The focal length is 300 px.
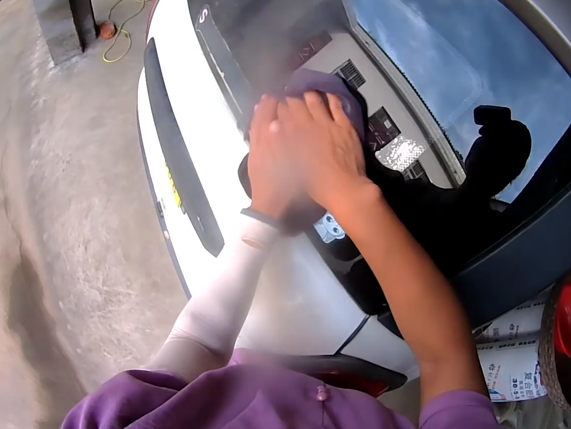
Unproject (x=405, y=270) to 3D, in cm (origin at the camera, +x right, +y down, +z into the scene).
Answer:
(12.2, 5.5, 28.3)

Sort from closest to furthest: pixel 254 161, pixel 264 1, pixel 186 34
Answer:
1. pixel 254 161
2. pixel 186 34
3. pixel 264 1

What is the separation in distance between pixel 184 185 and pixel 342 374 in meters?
0.438

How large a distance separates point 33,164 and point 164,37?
1.493m

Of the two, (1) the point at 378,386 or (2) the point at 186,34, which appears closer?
(1) the point at 378,386

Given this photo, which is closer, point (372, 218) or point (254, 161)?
point (372, 218)

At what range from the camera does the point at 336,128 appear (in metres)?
0.322

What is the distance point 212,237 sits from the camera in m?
0.505

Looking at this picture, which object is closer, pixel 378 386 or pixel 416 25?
pixel 378 386

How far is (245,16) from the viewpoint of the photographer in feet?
2.229

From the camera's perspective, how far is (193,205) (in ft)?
1.732

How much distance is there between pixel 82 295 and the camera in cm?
122.9

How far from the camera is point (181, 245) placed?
88.4 centimetres

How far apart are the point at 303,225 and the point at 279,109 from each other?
164mm

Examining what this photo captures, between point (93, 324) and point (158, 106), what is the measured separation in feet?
3.925

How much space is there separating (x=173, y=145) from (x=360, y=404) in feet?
1.728

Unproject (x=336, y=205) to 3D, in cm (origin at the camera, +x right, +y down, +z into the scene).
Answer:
(5.5, -1.0, 31.7)

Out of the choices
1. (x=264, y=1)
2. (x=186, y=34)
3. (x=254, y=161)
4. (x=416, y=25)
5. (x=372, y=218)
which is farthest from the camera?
(x=416, y=25)

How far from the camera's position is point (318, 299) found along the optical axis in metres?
0.458

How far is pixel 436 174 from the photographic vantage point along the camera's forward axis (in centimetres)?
134.9

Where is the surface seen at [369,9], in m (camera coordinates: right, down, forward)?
(0.300, -0.723, 0.849)

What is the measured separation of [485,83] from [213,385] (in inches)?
45.36

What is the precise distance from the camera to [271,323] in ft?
1.703
